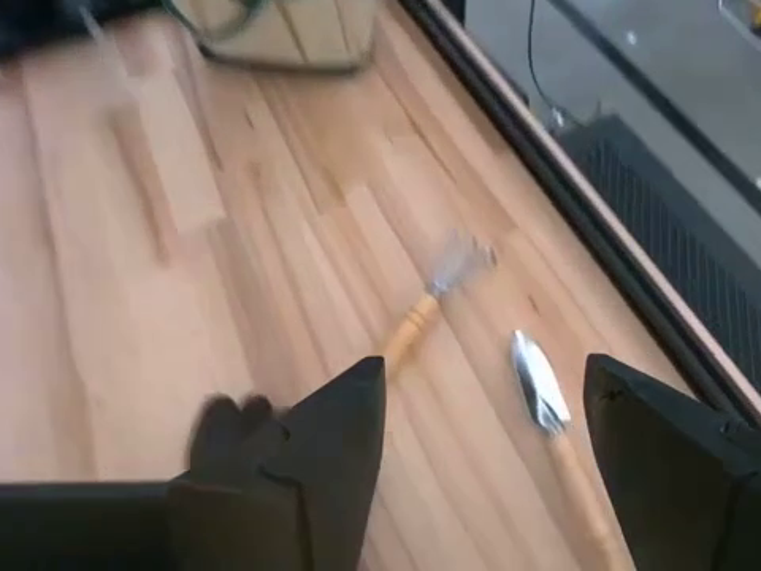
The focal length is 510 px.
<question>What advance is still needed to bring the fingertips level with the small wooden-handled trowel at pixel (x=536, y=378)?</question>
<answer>21.5 cm.</answer>
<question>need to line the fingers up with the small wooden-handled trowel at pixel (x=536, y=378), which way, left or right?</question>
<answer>Right.</answer>
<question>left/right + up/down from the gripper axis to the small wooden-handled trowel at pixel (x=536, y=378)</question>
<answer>Right by 5.7 cm; down by 12.7 cm.</answer>
